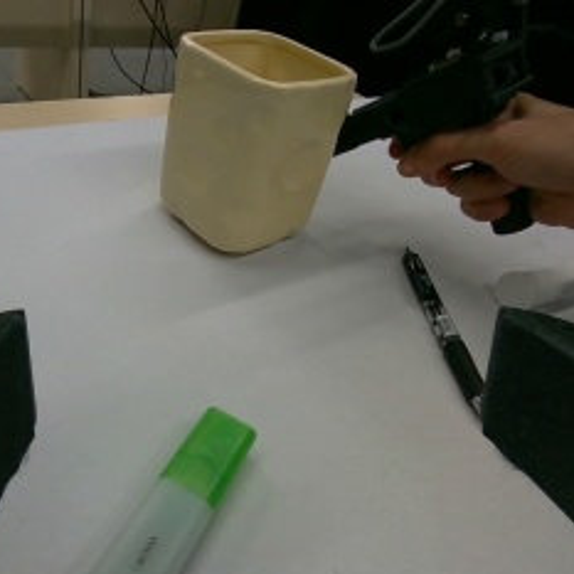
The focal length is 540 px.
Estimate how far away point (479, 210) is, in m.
0.33
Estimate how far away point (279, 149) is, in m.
0.28
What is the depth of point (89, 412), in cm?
22.7
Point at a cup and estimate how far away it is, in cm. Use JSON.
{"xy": [262, 92], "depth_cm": 26.3}
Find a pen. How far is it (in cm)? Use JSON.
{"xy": [447, 333], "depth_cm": 30.3}
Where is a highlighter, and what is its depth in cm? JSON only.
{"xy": [146, 555], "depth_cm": 17.4}
